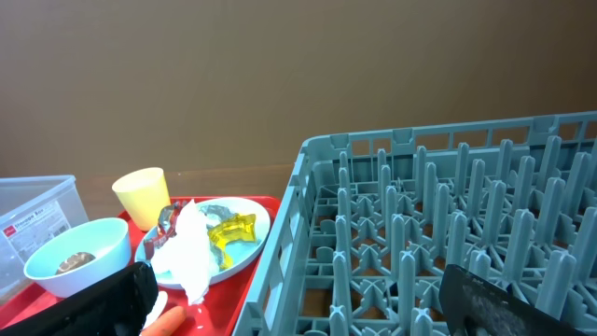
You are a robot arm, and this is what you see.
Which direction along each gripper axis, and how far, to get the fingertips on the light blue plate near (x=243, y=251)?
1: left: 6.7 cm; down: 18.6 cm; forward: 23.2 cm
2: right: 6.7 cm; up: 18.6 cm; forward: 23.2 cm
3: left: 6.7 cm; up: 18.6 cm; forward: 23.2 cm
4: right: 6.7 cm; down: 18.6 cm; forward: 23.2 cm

1

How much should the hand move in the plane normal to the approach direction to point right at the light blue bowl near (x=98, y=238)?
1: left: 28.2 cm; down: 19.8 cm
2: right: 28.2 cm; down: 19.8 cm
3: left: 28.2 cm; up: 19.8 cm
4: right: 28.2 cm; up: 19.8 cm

1

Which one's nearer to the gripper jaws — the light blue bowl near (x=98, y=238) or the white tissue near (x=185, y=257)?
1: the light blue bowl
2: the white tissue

2

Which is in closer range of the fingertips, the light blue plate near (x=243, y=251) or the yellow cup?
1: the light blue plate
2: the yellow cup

1

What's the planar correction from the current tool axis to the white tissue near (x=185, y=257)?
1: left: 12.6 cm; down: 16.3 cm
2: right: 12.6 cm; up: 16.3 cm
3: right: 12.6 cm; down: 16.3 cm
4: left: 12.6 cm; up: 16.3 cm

1

